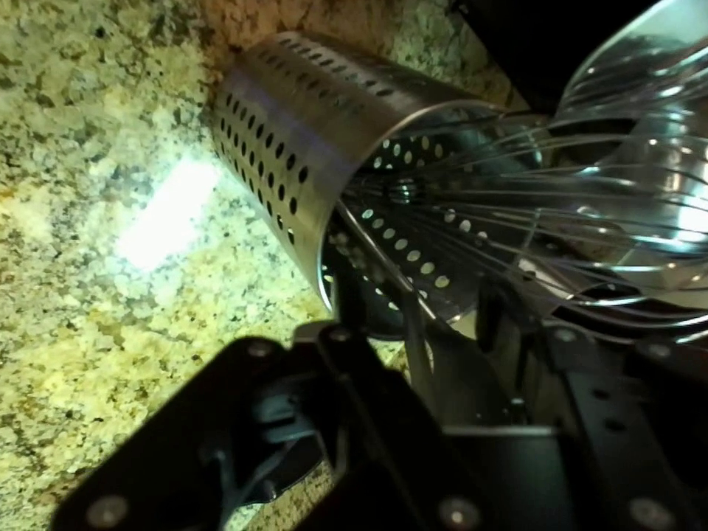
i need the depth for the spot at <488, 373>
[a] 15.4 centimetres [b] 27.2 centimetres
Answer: a
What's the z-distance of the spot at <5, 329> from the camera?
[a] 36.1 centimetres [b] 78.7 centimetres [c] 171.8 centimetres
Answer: a
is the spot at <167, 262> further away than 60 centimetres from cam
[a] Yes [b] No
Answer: b
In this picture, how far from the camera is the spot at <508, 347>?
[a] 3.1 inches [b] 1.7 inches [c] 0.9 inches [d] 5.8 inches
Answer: d
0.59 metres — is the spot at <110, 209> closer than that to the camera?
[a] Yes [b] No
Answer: a
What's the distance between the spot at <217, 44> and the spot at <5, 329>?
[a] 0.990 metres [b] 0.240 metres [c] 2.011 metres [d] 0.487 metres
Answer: b
